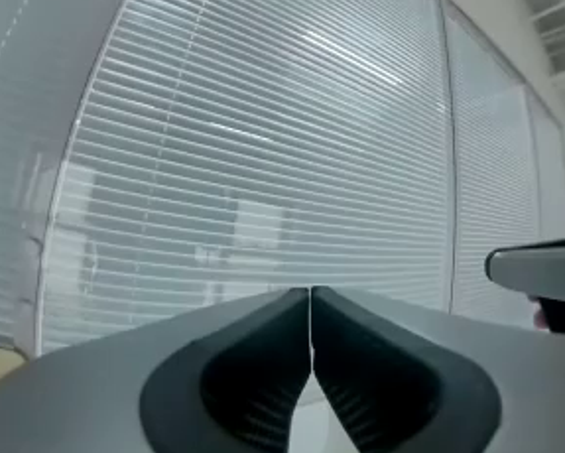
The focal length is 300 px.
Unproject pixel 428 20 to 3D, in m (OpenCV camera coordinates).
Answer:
(0.617, -0.855, 0.962)

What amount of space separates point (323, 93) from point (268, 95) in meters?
0.166

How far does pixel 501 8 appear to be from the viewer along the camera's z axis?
4.743 feet

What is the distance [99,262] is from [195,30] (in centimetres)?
50.7

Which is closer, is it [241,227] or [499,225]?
[241,227]

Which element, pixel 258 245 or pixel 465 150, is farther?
pixel 465 150

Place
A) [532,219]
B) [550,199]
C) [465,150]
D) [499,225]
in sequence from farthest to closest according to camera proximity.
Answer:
[550,199] → [532,219] → [499,225] → [465,150]

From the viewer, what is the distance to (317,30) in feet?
2.289

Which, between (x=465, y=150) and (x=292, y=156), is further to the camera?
(x=465, y=150)

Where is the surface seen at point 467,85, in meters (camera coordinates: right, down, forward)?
(0.858, -0.621, 1.102)

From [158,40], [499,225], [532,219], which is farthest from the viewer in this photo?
[532,219]

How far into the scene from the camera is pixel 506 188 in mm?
1290

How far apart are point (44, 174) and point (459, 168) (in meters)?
1.275

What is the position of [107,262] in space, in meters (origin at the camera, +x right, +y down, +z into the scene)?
(-0.310, 0.075, 0.510)

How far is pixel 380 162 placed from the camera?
82.1 cm

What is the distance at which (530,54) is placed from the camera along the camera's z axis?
1.717 meters

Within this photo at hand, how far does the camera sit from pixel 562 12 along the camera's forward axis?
1.724 m

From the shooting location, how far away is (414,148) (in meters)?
0.898

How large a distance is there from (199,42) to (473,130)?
1187 millimetres

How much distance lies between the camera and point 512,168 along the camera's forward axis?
1344 mm

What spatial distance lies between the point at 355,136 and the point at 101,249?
0.654 metres

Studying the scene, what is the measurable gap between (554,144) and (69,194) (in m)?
3.105

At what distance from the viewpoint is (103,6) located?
0.452 m
